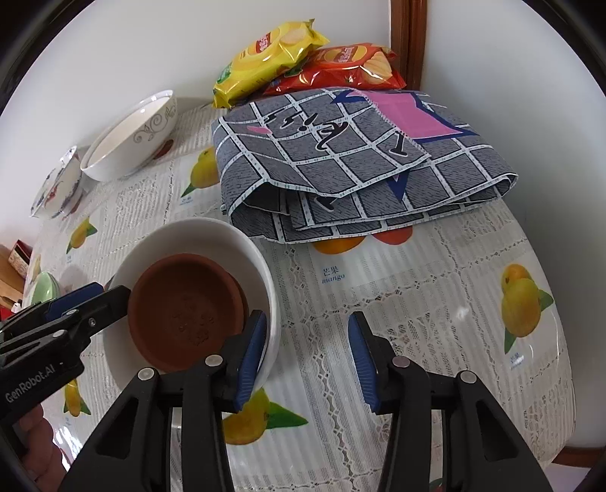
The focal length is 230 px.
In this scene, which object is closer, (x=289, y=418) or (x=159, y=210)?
(x=289, y=418)

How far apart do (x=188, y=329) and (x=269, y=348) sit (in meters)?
0.057

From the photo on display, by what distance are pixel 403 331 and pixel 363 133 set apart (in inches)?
6.97

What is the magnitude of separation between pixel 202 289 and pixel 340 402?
112 millimetres

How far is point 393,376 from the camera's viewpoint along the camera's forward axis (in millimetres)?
71

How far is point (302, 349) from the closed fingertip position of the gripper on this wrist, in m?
0.031

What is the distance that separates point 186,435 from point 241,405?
25 millimetres

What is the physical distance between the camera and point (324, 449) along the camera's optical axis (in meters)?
0.114

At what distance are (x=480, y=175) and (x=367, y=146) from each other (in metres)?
0.105

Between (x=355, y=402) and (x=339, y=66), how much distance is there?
1.170 ft

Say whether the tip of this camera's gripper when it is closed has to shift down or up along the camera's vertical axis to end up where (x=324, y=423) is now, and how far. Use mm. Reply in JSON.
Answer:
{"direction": "down", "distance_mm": 70}

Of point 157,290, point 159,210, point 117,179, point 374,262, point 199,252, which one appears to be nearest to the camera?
point 157,290

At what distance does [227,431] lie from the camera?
0.405 feet

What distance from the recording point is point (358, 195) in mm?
172

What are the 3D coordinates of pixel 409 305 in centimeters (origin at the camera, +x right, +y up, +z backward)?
(7.2, -3.3, -15.1)

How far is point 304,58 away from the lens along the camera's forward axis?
228 mm

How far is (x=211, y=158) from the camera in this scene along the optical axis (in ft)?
0.772

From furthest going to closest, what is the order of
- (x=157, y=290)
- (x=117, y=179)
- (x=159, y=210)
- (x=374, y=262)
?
1. (x=117, y=179)
2. (x=159, y=210)
3. (x=374, y=262)
4. (x=157, y=290)

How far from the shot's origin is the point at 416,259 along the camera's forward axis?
165mm

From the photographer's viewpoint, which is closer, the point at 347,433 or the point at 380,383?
the point at 380,383

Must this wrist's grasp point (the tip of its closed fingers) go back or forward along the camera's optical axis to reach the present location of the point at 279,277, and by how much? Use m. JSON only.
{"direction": "forward", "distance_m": 0.042}

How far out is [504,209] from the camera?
0.173m

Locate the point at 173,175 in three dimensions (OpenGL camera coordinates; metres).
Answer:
(-0.167, 0.103, -0.242)

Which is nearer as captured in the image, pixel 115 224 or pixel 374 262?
pixel 374 262

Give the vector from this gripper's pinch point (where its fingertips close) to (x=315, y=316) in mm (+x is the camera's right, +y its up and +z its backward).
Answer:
(4, -3, -27)

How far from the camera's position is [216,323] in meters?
0.123

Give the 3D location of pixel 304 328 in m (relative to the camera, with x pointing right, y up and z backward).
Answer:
(-0.002, -0.048, -0.153)
